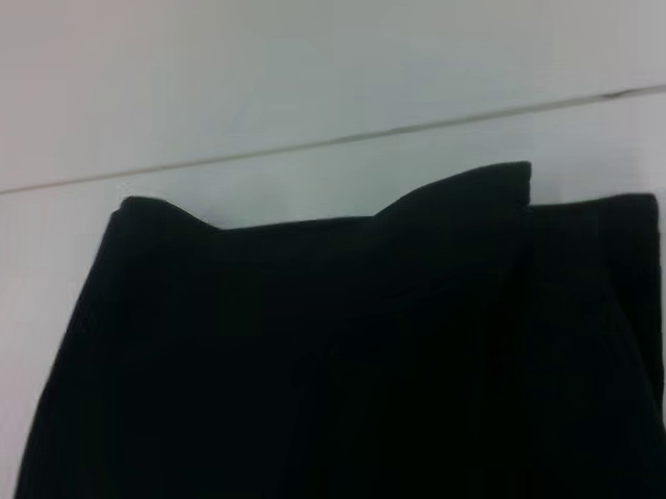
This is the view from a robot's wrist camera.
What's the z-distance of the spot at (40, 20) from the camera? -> 677 mm, roughly.
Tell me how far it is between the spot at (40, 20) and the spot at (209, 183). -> Around 418 mm, point to point.
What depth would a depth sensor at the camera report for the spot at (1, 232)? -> Approximately 487 mm.
